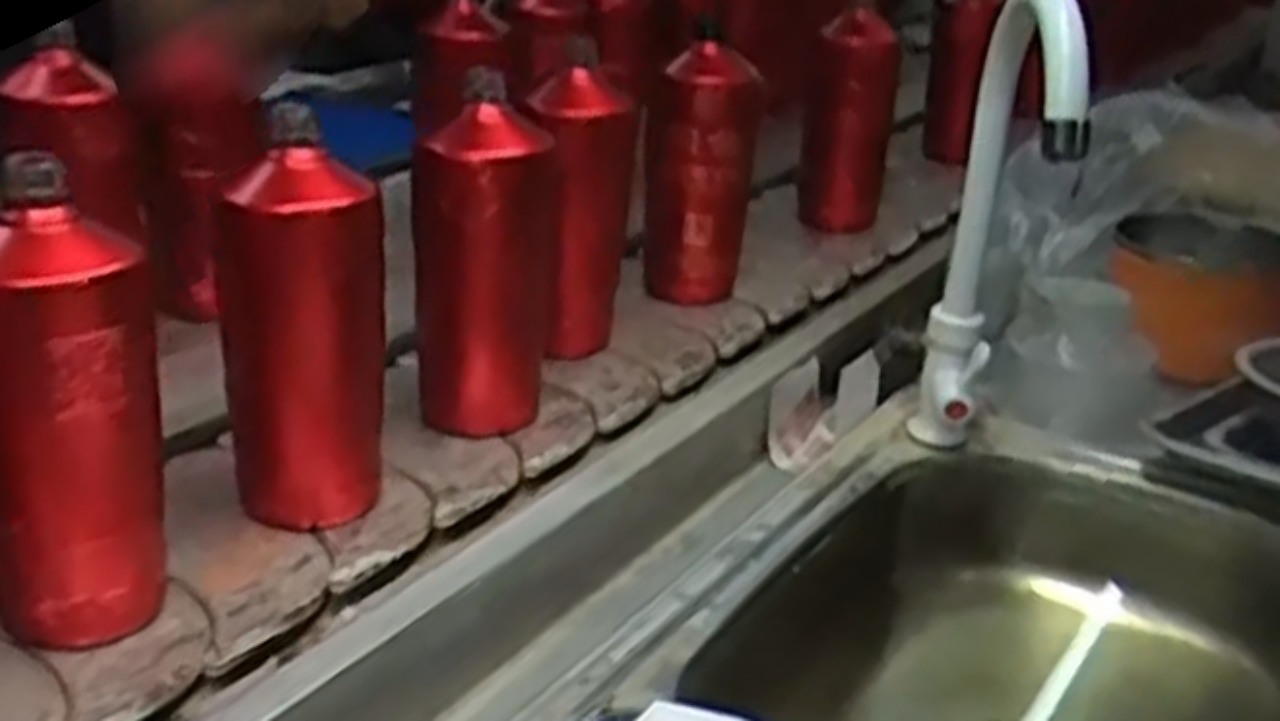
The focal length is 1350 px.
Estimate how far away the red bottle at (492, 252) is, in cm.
80.7
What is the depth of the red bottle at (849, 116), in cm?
121.3
